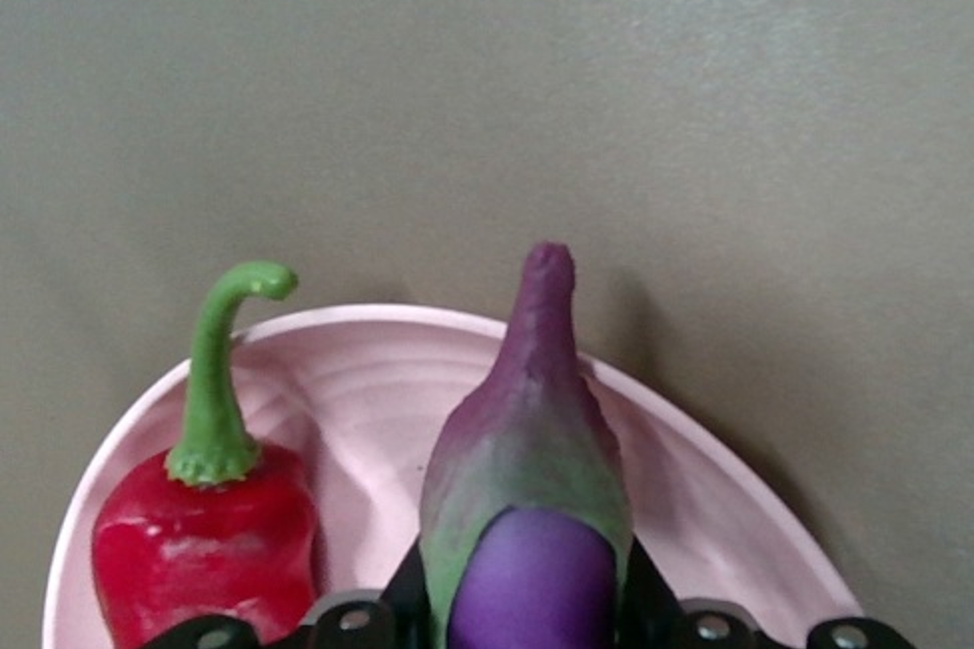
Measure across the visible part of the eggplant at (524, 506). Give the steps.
Real size ≈ 3.4 cm
Edge pixels: (420, 506), (629, 506)
Size in the image = 629 − 420 = 209 px
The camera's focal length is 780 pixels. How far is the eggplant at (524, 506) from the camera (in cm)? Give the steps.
Distance = focal length × real size / size in the image = 780 × 3.4 / 209 = 12.7 cm
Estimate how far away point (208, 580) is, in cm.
14.8
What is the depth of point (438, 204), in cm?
16.8
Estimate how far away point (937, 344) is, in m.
0.141
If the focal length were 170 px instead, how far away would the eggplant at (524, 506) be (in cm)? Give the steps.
Distance = focal length × real size / size in the image = 170 × 3.4 / 209 = 2.8 cm
